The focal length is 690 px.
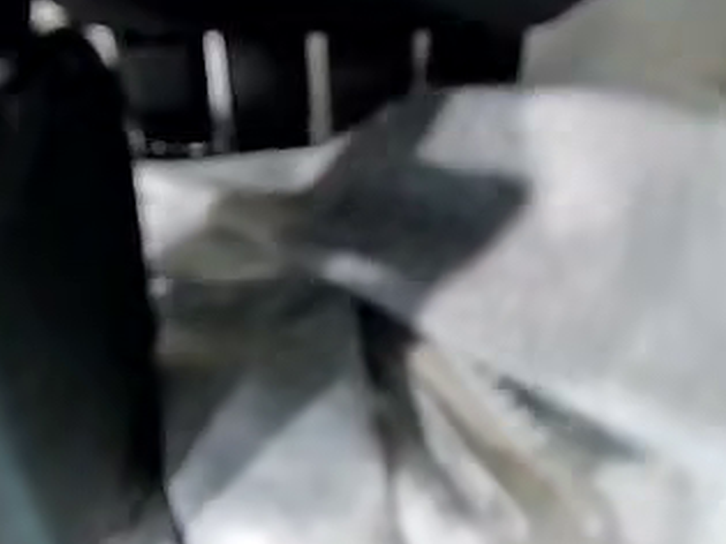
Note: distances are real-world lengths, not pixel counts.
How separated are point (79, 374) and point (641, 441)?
0.203 ft

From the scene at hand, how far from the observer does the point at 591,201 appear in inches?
3.44

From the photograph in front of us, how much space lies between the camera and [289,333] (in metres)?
0.092

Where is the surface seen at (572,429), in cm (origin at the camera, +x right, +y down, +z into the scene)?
(2.7, 2.0, 9.2)

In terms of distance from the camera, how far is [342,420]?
0.089m

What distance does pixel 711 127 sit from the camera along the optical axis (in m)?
0.087

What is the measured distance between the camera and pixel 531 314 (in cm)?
8.6

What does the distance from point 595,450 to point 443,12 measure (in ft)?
0.192

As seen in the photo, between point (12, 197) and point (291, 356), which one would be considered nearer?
point (12, 197)

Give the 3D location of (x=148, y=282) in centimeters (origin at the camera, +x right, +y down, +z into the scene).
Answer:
(-2.5, 0.1, 8.2)

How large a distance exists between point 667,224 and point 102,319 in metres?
0.066

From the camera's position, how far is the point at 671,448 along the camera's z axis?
0.082 m

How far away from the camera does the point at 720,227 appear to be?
0.271 ft

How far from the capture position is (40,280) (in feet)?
0.209

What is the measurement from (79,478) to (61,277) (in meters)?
0.025

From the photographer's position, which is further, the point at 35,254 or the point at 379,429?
the point at 379,429

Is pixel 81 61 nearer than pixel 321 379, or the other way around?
pixel 81 61

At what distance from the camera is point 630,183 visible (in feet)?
0.285

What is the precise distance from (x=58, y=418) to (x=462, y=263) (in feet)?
0.162

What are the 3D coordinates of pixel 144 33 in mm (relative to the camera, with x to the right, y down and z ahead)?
(-28, -31, 86)
